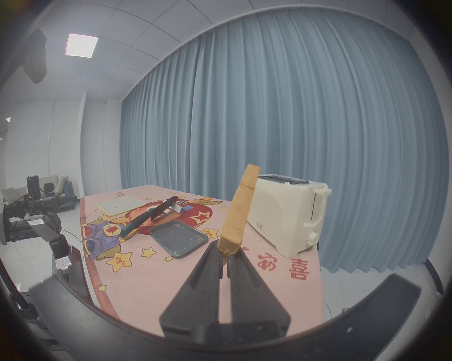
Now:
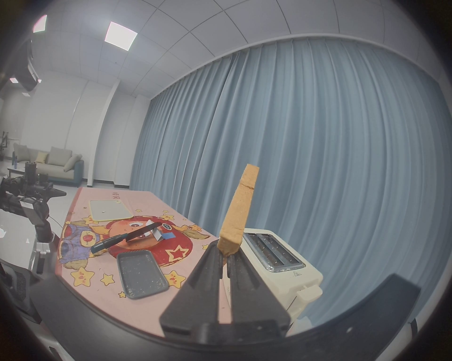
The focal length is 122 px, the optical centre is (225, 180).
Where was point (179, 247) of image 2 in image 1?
[200, 213]
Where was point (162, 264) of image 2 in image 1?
[193, 226]
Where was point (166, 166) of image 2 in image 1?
[156, 161]
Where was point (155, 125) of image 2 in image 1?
[133, 125]
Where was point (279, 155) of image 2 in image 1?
[264, 123]
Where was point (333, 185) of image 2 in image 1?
[316, 139]
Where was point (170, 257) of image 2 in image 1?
[197, 221]
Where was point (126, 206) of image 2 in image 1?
[135, 198]
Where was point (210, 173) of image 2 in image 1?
[202, 154]
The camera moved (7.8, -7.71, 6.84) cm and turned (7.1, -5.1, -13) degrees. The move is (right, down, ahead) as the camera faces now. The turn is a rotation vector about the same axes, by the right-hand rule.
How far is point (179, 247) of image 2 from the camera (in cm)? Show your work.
In image 1: (200, 213)
Lens distortion: too large to triangulate
Estimated depth ≈ 39.5 cm
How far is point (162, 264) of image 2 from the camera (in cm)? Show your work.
In image 1: (193, 226)
Lens distortion: too large to triangulate
Estimated depth ≈ 29.2 cm
